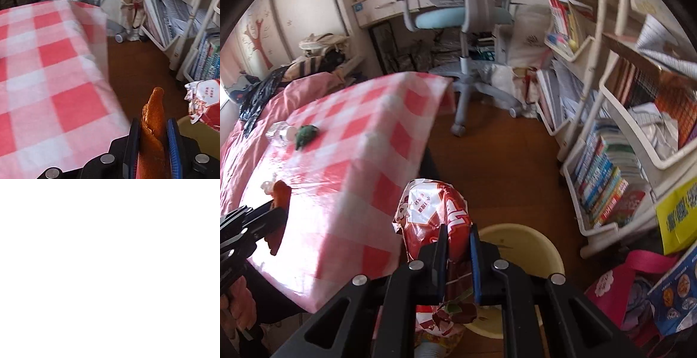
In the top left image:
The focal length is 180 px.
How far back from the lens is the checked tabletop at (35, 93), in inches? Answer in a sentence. Judging by eye, the checked tabletop at (35, 93) is 8.6 inches from the camera.
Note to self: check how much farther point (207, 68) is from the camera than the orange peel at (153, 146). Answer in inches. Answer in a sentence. How much farther point (207, 68) is than the orange peel at (153, 146) from the camera: 21.5 inches.
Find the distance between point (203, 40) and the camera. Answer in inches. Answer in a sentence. Seen from the camera, point (203, 40) lies at a depth of 24.2 inches.
